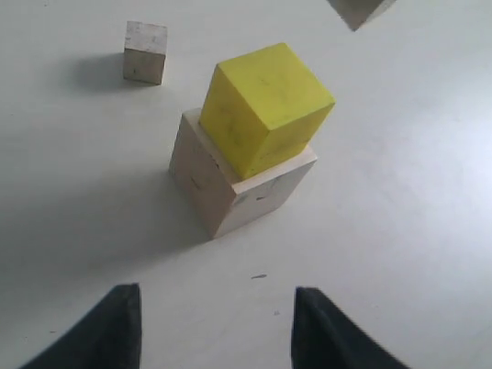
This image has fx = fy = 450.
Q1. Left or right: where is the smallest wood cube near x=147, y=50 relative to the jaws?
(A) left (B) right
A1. A

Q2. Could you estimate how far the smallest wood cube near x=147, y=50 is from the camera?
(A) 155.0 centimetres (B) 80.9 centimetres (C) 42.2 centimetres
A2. C

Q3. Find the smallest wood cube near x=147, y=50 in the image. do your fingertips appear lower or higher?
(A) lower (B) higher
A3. A

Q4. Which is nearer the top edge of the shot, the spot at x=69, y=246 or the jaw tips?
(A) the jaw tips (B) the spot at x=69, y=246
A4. B

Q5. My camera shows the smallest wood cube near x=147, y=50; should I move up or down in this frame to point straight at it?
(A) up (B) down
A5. A

